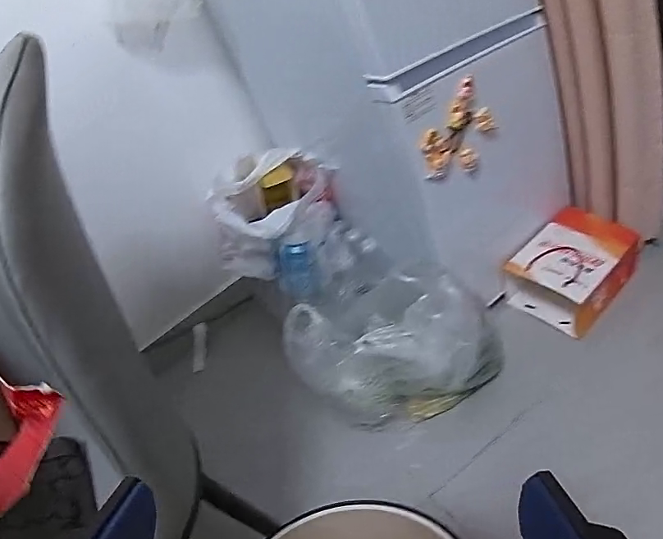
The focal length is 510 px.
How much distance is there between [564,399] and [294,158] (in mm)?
771

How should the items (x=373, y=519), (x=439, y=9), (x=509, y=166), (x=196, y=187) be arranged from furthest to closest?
(x=196, y=187)
(x=509, y=166)
(x=439, y=9)
(x=373, y=519)

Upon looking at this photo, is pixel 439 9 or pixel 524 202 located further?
pixel 524 202

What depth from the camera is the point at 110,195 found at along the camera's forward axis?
43.84 inches

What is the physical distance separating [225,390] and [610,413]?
34.01 inches

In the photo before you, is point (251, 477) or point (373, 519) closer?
point (373, 519)

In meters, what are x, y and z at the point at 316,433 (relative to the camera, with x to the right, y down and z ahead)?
(-0.032, 0.335, 0.997)

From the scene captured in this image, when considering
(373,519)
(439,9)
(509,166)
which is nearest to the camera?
(373,519)

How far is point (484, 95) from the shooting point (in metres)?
0.85

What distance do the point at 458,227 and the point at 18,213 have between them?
2.516 feet

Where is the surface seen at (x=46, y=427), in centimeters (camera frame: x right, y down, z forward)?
(-12.5, 6.5, 18.7)

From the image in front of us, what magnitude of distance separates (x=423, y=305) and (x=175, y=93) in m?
0.76

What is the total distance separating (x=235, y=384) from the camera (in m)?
1.18

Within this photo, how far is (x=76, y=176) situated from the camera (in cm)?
105.2

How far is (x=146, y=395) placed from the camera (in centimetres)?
48.0

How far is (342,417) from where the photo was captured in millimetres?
1002

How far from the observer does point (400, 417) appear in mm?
943

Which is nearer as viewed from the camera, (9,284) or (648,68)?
(9,284)

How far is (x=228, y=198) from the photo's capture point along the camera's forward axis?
112.5 centimetres

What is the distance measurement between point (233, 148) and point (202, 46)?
278mm

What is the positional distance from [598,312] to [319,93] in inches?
28.16

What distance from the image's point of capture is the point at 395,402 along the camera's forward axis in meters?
0.92

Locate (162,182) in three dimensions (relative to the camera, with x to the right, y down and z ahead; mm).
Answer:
(-408, -220, 1174)
